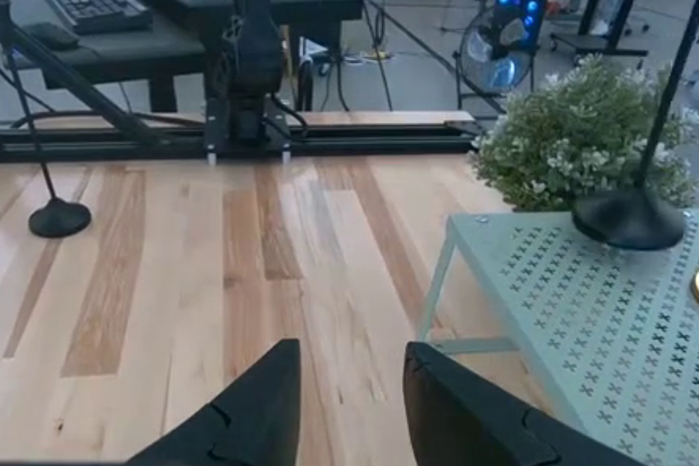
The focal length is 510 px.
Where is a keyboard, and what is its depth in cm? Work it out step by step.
Location: (95, 10)
Opposite edges: (54, 11), (149, 11)
Apparent size = 149 - 54 = 95 px
Actual size ≈ 18.2 cm
Depth = focal length × actual size / apparent size = 510 × 18.2 / 95 = 97.7 cm
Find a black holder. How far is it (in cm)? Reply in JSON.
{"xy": [628, 218], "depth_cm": 34.6}
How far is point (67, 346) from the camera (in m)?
0.43
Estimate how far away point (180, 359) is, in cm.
42.9
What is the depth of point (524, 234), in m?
0.36
